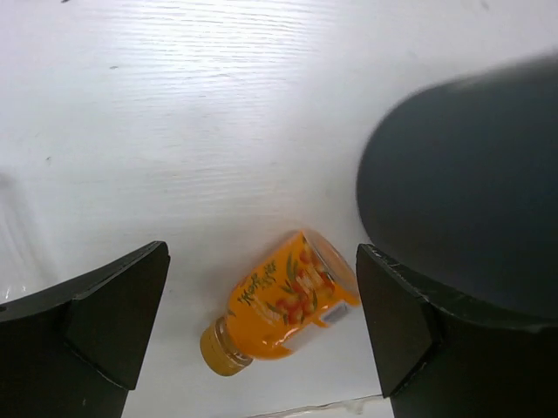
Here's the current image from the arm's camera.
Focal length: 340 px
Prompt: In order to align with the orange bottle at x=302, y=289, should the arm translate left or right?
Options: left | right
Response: right

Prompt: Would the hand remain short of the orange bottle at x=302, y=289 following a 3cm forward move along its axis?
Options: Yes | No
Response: No

